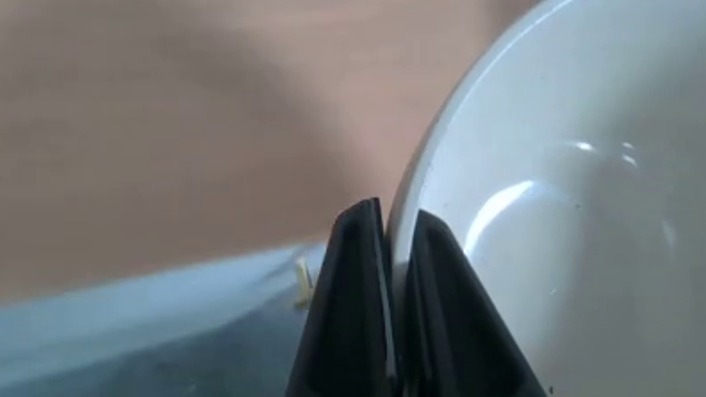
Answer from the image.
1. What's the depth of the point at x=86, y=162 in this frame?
19.5cm
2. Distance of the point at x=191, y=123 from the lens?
21.6cm
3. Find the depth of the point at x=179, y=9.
22.6cm
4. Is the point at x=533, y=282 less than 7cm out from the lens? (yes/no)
no
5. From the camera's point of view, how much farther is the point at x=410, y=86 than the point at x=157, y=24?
5.3cm
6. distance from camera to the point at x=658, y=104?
16.3cm
